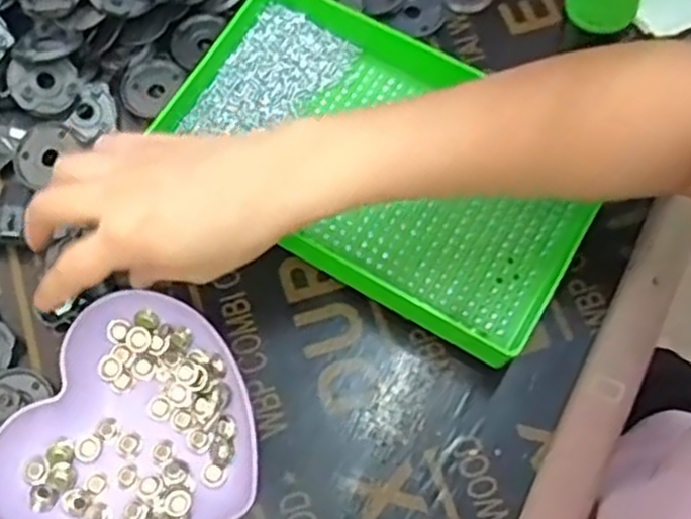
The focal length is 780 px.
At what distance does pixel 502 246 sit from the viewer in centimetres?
46.4

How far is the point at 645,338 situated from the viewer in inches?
17.61

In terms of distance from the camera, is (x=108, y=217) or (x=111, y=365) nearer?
(x=108, y=217)

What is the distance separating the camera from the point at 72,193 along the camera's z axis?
37.1 cm

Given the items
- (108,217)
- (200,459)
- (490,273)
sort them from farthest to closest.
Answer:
(490,273), (200,459), (108,217)

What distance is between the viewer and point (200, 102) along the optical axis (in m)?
0.484

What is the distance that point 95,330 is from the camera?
43.1 cm

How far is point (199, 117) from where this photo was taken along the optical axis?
0.480 meters

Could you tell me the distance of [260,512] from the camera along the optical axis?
1.345 feet

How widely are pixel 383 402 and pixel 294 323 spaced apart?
6.9cm

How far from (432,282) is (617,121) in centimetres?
13.2

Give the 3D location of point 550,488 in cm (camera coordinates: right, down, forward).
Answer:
(10.9, 12.3, 42.1)

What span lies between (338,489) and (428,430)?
0.196 ft

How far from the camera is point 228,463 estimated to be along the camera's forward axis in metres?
0.415

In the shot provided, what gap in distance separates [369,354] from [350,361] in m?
0.012

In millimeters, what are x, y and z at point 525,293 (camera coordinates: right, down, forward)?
(102, 20, 453)

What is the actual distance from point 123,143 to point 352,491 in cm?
21.9

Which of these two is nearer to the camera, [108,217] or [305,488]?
[108,217]

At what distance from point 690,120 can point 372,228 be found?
0.173 m

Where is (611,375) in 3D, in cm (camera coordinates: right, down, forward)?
(14.5, 6.4, 43.8)

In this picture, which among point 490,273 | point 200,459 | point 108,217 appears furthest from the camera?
point 490,273

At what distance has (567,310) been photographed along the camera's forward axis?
46.2 centimetres
